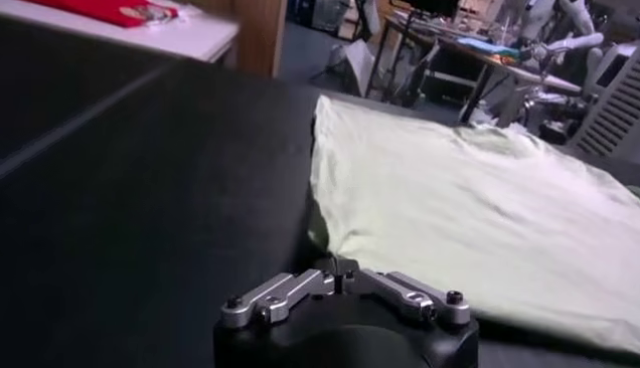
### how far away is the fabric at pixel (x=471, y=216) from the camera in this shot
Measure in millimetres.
Roughly 376 millimetres from the viewpoint.

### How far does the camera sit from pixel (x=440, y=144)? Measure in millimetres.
534 millimetres or so.

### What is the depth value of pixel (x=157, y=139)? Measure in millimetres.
Looks like 373 millimetres.

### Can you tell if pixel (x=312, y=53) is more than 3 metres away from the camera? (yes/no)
yes

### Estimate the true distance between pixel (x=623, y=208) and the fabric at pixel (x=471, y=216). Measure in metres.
Around 0.299 metres, point to point.

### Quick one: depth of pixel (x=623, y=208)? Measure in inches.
19.1 inches.

